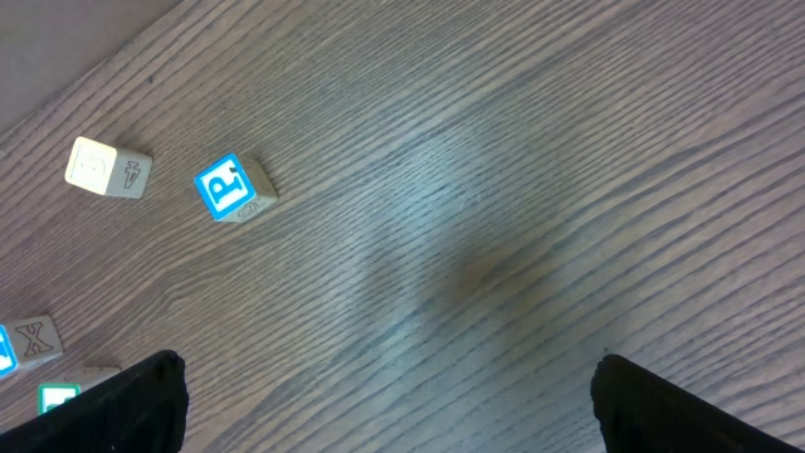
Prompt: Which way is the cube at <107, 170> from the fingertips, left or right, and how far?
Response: That's 17.7 centimeters to the left.

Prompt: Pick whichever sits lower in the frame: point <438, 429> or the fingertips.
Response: In the frame, point <438, 429> appears lower than the fingertips.

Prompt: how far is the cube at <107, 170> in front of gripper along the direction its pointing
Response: Something like 16.3 centimeters.

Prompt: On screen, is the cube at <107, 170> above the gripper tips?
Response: Yes.

